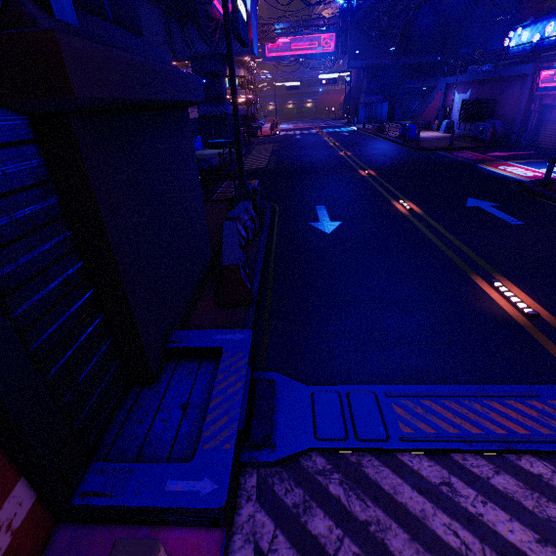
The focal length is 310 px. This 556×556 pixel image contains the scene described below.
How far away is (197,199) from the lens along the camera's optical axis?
21.6 ft

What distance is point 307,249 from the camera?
8567 mm

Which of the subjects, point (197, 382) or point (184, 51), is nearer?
point (197, 382)

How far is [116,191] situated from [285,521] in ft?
12.7

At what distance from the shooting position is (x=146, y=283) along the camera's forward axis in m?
4.15

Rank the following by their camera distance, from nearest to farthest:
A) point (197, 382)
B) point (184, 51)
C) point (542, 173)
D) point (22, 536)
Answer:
1. point (22, 536)
2. point (197, 382)
3. point (542, 173)
4. point (184, 51)

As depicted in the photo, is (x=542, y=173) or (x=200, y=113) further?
(x=200, y=113)

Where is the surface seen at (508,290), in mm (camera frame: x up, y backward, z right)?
(-240, -6261, 4512)

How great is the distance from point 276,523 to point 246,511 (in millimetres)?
309

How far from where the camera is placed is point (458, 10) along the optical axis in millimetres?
39838

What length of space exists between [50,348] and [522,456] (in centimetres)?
504

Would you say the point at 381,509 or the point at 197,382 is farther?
the point at 197,382

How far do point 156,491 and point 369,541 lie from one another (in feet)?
6.58

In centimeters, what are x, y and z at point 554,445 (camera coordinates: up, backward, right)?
(-183, -355, 303)

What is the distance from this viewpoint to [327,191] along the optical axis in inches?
550

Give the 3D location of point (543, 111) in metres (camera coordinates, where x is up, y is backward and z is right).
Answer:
(10.61, -20.20, 16.91)

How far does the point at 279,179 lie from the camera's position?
16.7m

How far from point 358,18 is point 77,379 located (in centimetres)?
4922

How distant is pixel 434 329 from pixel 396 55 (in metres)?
50.1

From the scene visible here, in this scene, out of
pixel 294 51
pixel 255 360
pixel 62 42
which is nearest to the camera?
pixel 62 42

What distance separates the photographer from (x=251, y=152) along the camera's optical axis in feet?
87.3

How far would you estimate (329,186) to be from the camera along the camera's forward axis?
48.4ft

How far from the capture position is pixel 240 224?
826 cm
